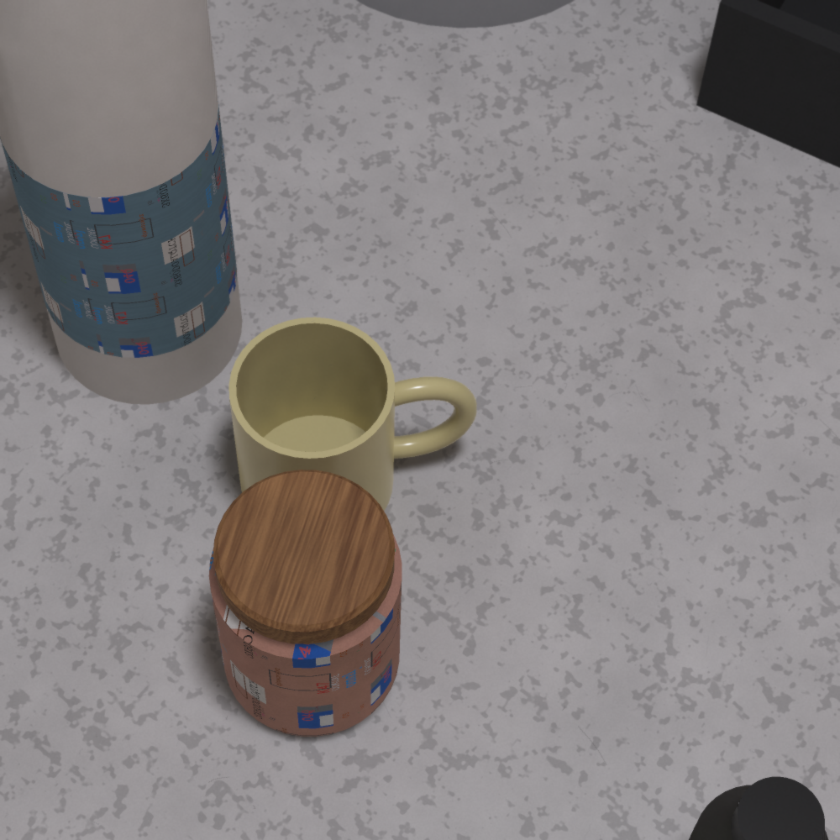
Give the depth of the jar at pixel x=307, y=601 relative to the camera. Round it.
27 inches

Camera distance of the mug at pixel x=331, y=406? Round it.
33 inches

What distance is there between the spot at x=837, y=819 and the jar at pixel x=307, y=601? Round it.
10 inches

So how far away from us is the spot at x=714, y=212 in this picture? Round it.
36 inches

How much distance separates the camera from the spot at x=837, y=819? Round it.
30 inches

